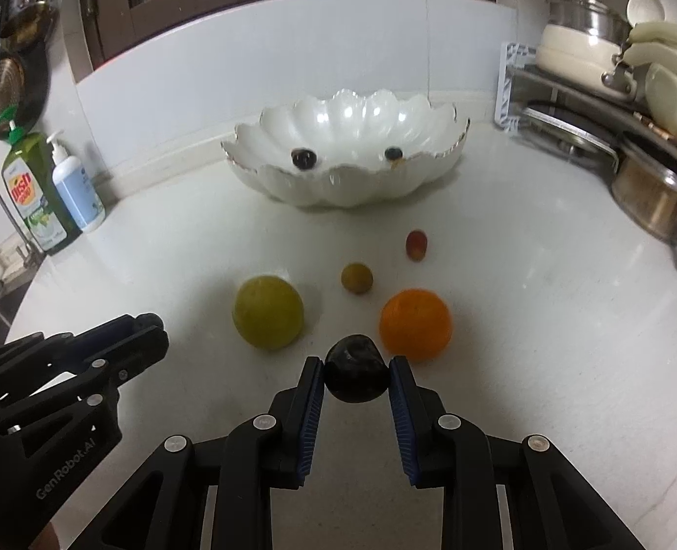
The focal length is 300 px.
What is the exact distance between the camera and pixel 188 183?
42.1 cm

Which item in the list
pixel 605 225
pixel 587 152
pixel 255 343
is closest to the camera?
pixel 255 343

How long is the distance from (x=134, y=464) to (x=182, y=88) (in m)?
0.488

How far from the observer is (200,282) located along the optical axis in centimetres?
25.9

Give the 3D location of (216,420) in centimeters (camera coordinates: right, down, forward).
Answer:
(-8.0, 9.3, 16.8)

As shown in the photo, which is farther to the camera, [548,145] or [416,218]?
[548,145]

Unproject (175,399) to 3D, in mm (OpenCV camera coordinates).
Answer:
(-117, 87, 180)

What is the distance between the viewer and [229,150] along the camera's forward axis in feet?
1.012

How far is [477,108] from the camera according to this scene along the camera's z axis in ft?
1.484

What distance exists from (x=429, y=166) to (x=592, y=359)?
0.206 m

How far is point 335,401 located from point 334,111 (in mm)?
408

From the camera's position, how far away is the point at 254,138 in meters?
0.368

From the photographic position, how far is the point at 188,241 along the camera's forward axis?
30.8cm

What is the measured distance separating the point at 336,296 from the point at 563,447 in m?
0.193

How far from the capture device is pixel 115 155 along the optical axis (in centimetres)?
40.4

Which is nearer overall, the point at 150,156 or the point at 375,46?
the point at 375,46

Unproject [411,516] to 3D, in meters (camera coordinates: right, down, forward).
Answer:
(0.036, 0.126, 0.117)

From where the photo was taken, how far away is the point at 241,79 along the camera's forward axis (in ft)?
1.251

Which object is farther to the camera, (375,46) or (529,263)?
(375,46)

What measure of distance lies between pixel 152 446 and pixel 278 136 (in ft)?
1.311

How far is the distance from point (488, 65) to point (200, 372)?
61.8 centimetres

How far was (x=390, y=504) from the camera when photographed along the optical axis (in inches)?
4.89

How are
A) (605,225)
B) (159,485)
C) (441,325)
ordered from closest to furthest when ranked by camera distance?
(159,485) < (441,325) < (605,225)
